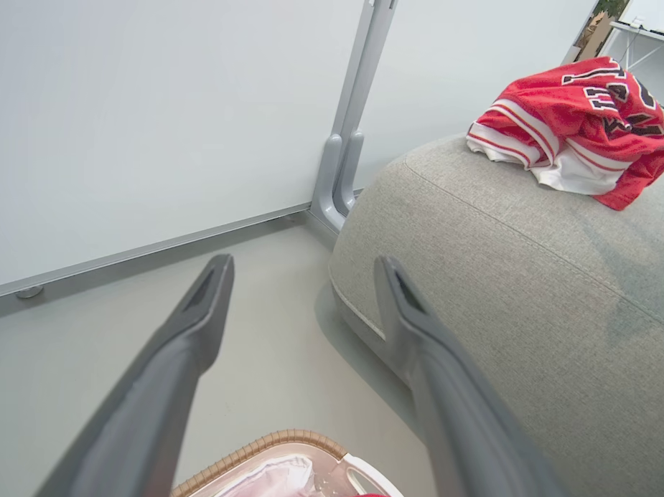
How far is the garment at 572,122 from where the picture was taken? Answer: approx. 14 in
